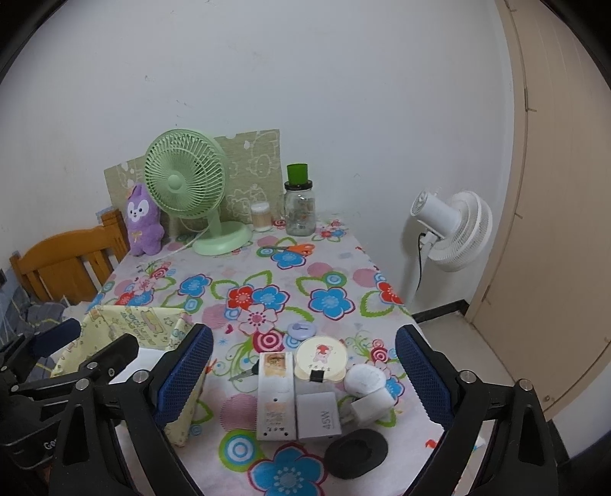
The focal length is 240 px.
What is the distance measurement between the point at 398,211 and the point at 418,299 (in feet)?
1.851

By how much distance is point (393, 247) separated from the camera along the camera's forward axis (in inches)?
35.12

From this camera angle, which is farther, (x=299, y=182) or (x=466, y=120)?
(x=466, y=120)

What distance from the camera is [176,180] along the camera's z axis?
0.423 metres

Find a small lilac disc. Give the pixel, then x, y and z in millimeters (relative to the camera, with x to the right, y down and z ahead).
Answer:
(302, 330), at (-2, 106, 350)

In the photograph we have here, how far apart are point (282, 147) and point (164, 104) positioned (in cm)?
39.7

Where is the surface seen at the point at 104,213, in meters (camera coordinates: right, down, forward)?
(-0.682, -0.163, 0.579)

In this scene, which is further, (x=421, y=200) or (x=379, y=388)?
(x=421, y=200)

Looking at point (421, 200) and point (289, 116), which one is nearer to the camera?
point (289, 116)

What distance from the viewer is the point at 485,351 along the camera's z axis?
3.213 ft

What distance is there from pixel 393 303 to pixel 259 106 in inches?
24.12

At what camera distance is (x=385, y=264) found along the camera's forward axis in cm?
93.1

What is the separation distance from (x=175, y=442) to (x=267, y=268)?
1.291 ft

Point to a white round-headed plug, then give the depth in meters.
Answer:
[369, 387], 0.250 meters

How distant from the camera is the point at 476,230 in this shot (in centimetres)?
54.9

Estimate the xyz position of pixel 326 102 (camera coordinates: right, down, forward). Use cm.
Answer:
(6.8, -46.8, 57.8)

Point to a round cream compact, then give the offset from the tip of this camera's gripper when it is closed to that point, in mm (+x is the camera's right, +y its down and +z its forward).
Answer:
[323,359], offset (26, 100, 174)

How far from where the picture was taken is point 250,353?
326 millimetres

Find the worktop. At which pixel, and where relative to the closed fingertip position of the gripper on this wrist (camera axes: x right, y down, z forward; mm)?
[344, 275], offset (83, -8, 349)

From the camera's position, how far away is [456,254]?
60.5cm

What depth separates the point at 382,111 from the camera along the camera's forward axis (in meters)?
0.609
